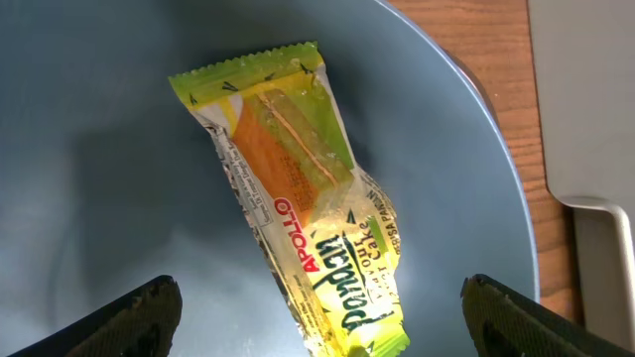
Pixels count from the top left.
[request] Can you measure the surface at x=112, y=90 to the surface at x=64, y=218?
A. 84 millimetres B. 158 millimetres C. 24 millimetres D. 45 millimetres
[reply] D
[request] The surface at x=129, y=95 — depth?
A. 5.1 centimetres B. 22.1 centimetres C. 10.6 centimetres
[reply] C
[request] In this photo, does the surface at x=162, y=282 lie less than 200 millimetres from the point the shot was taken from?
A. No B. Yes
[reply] B
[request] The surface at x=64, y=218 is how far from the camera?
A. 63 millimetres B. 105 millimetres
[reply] B
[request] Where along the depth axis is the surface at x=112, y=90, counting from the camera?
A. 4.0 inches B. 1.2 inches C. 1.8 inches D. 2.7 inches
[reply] A
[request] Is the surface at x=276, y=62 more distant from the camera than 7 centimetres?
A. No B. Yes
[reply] B
